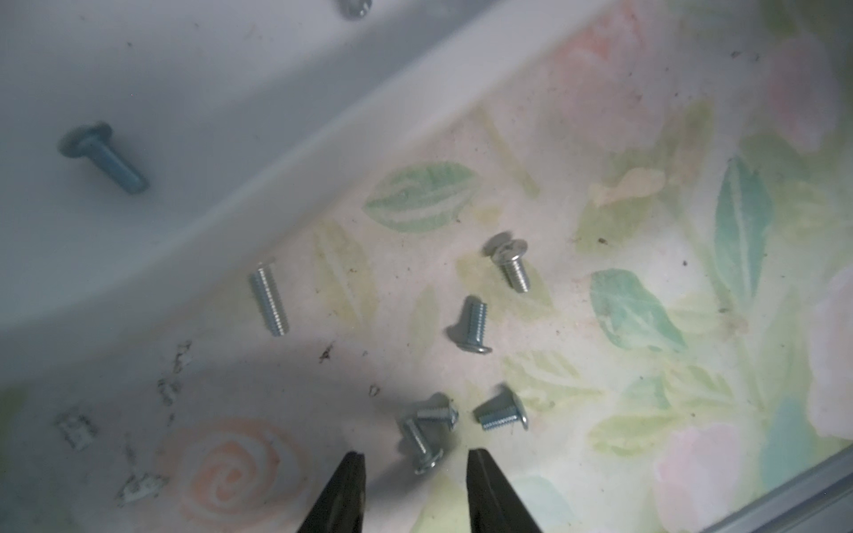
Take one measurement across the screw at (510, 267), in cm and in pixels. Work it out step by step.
Real span: about 1.5 cm
Edges: (509, 240), (511, 285)
Span in the image = sqrt((511 - 509)^2 + (285 - 240)^2) = 45 px
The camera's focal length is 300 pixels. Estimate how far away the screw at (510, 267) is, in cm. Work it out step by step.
Distance from the camera = focal length * real span / span in the image = 300 * 1.5 / 45 = 10.0 cm
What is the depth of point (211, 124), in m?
0.083
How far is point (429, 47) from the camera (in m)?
0.089
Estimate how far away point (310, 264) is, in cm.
9.4
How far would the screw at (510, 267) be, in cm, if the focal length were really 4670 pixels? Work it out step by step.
Distance from the camera = focal length * real span / span in the image = 4670 * 1.5 / 45 = 155.7 cm
